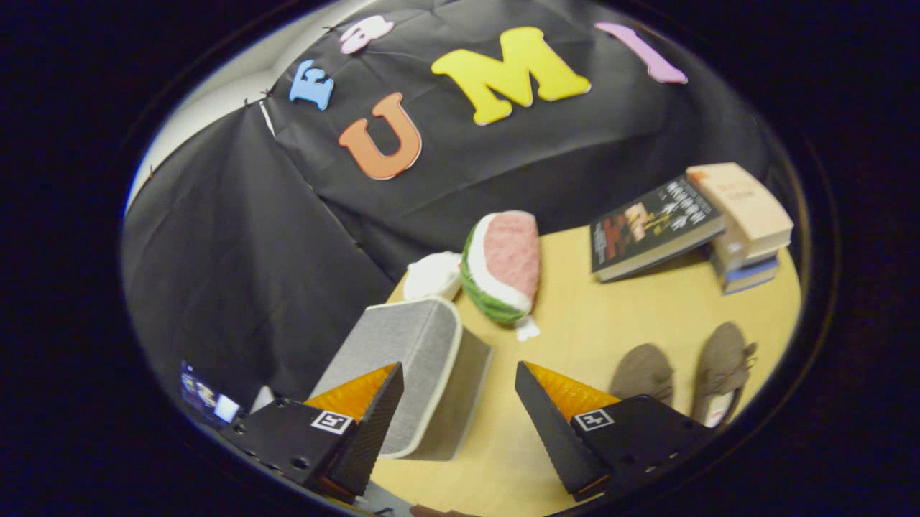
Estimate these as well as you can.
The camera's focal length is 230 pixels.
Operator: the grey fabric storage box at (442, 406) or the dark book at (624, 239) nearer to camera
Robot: the grey fabric storage box
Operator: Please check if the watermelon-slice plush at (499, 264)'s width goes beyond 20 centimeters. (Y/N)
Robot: N
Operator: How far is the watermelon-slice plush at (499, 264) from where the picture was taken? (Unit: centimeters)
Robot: 39.0 centimeters
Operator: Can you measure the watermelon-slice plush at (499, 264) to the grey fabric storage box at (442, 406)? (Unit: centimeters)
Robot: 27.1 centimeters
